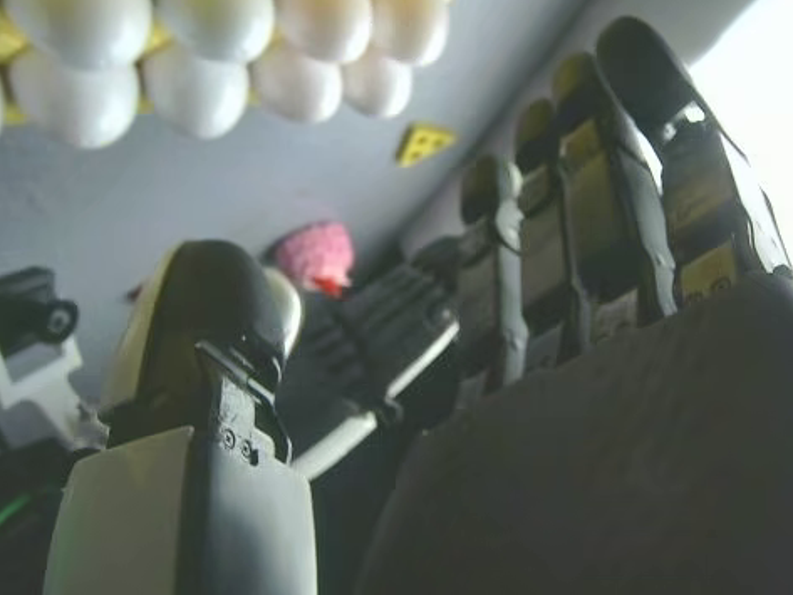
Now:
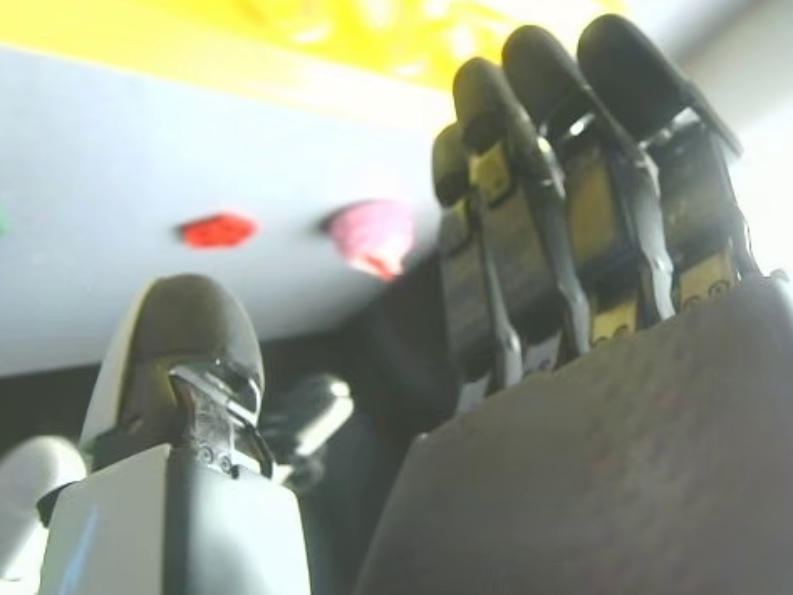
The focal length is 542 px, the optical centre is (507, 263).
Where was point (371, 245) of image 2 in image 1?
[316, 269]
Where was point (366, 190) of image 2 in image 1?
[296, 220]
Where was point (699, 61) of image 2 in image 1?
[577, 34]
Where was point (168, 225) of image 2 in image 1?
[120, 296]
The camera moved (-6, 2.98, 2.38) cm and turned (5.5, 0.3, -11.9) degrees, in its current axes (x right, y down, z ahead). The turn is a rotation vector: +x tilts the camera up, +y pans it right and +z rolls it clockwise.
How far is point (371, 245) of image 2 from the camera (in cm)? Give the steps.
Same point in image 1: (316, 269)
Lens distortion: small
With the camera's turn undone = (316, 269) rotated by (-5.5, -0.3, 11.9) degrees = (310, 281)
Disparity in x = 310 - 371 = -61 px
Pixels from centre = 310 - 507 = -197 px
Depth = (focal length * move right - pixels from centre * move ahead) / disparity = (542 * (-6) - (-197) * 2.38) / (-61) = (-3252 - (-468.86)) / (-61) = -2783.14 / (-61) = 45.6 cm
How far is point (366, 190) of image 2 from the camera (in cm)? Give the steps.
Same point in image 1: (296, 220)
Lens distortion: small
With the camera's turn undone = (296, 220) rotated by (-5.5, -0.3, 11.9) degrees = (302, 229)
Disparity in x = 302 - 366 = -64 px
Pixels from centre = 302 - 507 = -205 px
Depth = (focal length * move right - pixels from centre * move ahead) / disparity = (542 * (-6) - (-205) * 2.38) / (-64) = (-3252 - (-487.9)) / (-64) = -2764.1 / (-64) = 43.2 cm
